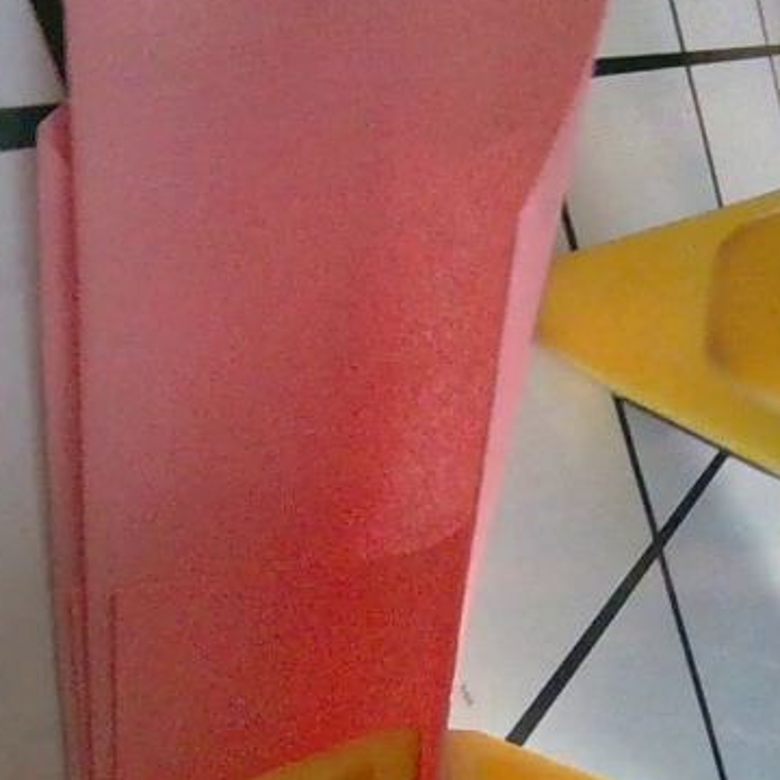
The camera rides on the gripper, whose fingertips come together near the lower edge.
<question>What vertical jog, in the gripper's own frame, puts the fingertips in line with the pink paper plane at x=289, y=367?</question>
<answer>up: 35 mm</answer>
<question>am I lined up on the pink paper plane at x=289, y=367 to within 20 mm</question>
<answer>no</answer>
